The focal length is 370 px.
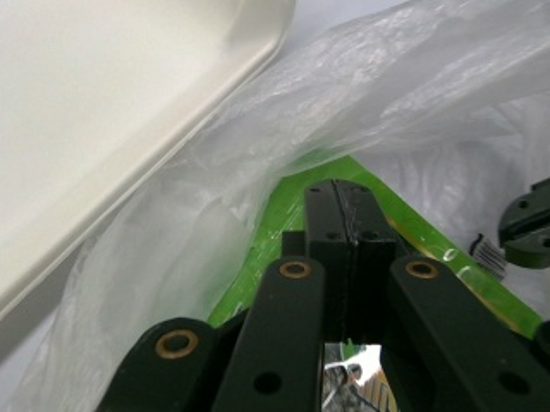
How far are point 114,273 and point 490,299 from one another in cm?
16.4

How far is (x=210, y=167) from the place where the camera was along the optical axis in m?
0.157

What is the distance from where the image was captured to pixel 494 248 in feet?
0.655

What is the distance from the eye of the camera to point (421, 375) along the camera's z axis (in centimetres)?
6.4

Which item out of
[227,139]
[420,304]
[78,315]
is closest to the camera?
[420,304]

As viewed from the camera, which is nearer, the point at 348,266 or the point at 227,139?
the point at 348,266

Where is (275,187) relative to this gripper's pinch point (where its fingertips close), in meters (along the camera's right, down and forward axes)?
(-0.016, -0.010, 0.055)

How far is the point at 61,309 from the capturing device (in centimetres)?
13.2

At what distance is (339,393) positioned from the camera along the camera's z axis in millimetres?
135

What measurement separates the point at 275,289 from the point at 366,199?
4.0 centimetres

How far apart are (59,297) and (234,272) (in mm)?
61

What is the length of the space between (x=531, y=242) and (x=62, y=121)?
0.597ft

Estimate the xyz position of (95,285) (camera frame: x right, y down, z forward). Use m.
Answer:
(-0.063, 0.028, 0.135)

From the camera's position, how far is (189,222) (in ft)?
0.490

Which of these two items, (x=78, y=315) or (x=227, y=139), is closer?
(x=78, y=315)

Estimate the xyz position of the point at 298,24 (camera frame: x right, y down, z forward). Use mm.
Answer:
(14, -105, 215)

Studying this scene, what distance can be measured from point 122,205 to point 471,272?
155 mm

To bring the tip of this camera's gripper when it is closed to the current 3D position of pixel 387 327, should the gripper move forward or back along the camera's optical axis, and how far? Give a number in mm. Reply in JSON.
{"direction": "back", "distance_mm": 33}

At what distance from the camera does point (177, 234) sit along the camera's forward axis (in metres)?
0.147

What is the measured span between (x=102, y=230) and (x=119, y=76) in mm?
73

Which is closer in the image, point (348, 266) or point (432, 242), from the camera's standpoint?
point (348, 266)

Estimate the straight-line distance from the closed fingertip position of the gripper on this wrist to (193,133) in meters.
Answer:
0.070

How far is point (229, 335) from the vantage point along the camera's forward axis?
2.56 inches

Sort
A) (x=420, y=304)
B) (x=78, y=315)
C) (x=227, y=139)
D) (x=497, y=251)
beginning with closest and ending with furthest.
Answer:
(x=420, y=304) < (x=78, y=315) < (x=227, y=139) < (x=497, y=251)

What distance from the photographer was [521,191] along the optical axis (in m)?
0.217

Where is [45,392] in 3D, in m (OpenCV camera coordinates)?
(-0.074, 0.060, 0.124)

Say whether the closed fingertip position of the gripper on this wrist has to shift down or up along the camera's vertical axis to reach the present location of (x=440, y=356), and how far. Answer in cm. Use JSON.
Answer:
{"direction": "down", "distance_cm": 1.9}
